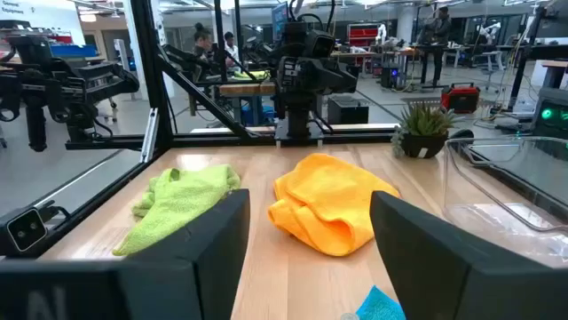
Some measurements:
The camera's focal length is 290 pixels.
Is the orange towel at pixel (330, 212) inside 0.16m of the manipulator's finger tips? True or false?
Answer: false
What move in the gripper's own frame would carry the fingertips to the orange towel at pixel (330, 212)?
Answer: right 0.056m, down 0.165m, forward 0.276m
